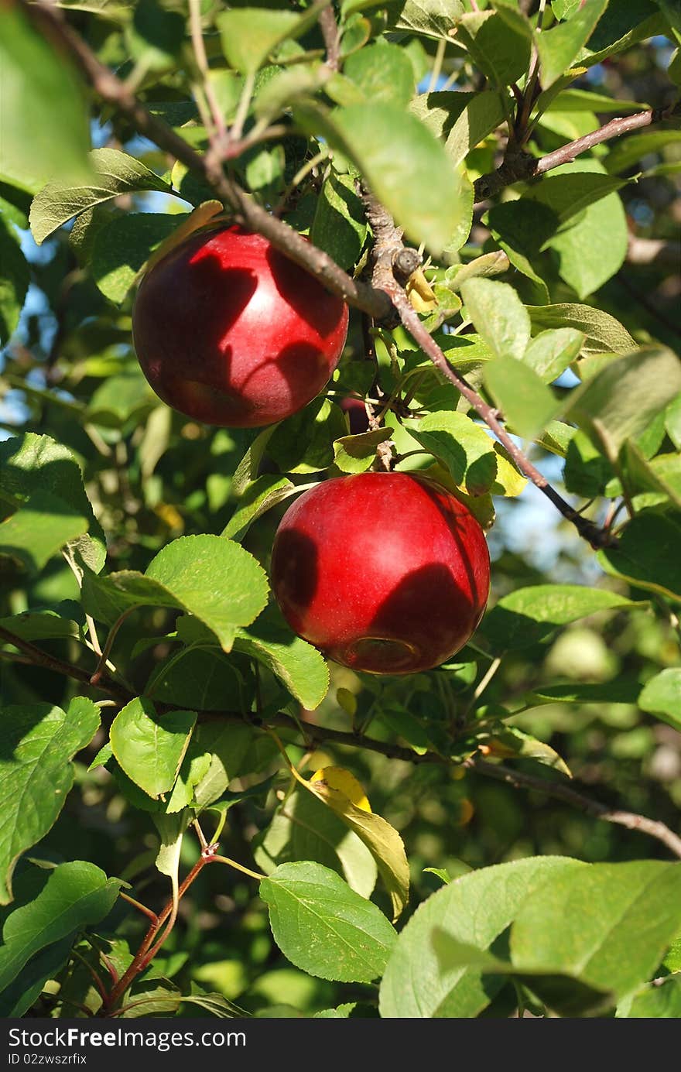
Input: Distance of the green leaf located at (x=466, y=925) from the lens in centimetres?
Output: 43
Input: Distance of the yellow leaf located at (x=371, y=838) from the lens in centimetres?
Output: 54
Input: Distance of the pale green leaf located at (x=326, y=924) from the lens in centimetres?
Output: 50
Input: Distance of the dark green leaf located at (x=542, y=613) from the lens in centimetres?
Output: 55
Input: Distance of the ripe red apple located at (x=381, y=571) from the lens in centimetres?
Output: 48
